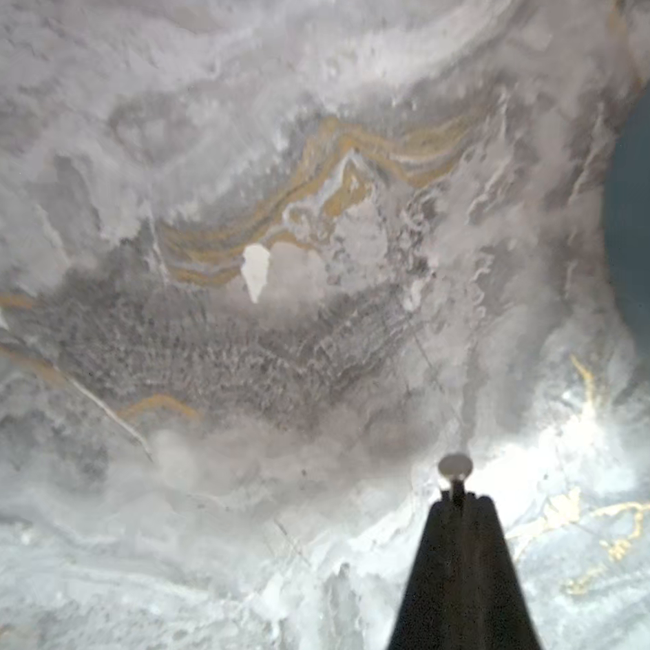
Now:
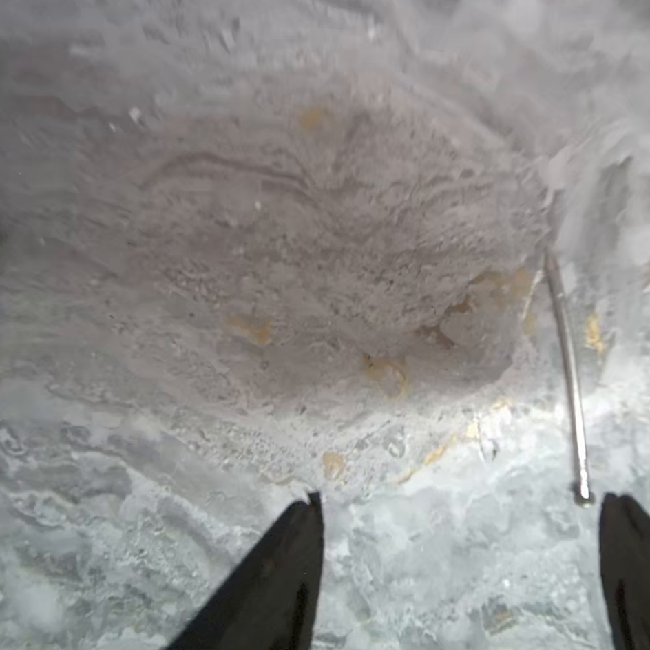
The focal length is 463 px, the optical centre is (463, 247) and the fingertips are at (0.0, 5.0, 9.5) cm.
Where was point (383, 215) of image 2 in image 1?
out of view
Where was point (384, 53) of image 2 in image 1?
[46, 552]
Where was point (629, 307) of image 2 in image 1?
out of view
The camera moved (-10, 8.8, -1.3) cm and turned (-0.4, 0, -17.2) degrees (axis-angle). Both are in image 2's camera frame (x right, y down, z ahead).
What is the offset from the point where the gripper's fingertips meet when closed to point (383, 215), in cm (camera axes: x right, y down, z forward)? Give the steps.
In image 1: out of view, so can't triangulate
Depth by eye ~ 13.7 cm
Right of the camera = (x - centre x) * depth / focal length = (383 - 463) * 13.7 / 463 = -2.4 cm
Down from the camera = (y - centre y) * depth / focal length = (215 - 247) * 13.7 / 463 = -0.9 cm
Offset = (right, down, depth) - fingertips = (-2.4, -0.9, 13.7) - (0.0, 5.0, 9.5) = (-2.4, -5.9, 4.2) cm
Between the fingers? no
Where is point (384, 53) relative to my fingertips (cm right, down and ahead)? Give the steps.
In image 1: (46, 552)
Lens distortion: small
With the camera's turn undone = (46, 552) rotated by (0.4, 0, 17.2) degrees = (-23, 411)
Disparity in x = -23 - 384 = -407 px
Pixels from centre = -23 - 463 = -486 px
Depth = (focal length * move right - pixels from centre * move ahead) / disparity = (463 * (-10) - (-486) * (-1.3)) / (-407) = (-4630 - 631.8) / (-407) = -5261.8 / (-407) = 12.9 cm
Right of the camera ~ -2.2 cm
Down from the camera ~ -5.1 cm
Offset = (right, down, depth) - fingertips = (-2.2, -5.1, 12.9) - (0.0, 5.0, 9.5) = (-2.2, -10.1, 3.4) cm
Between the fingers? no
